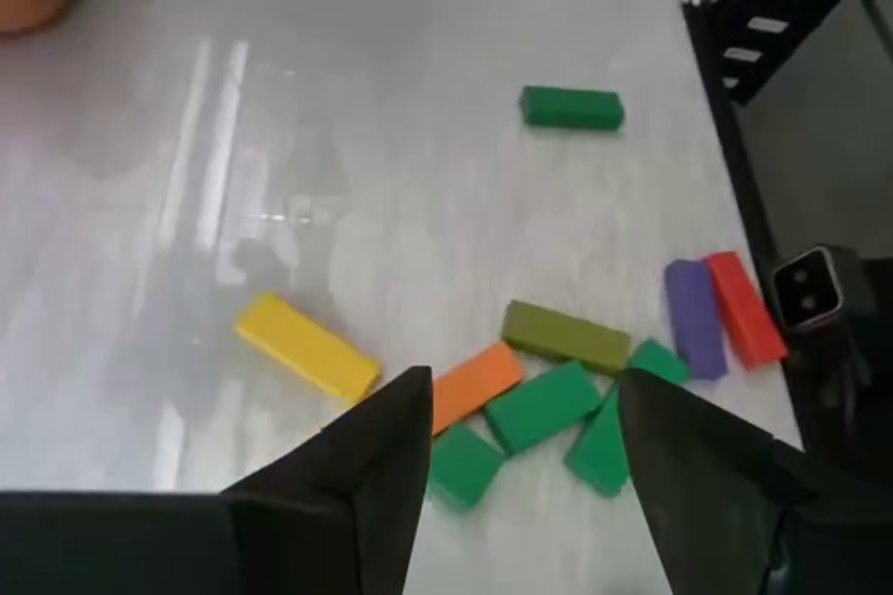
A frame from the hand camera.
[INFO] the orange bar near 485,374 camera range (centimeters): 28.4
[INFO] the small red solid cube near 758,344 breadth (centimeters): 2.7
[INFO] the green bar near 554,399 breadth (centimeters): 2.9
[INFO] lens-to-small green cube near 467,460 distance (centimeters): 25.6
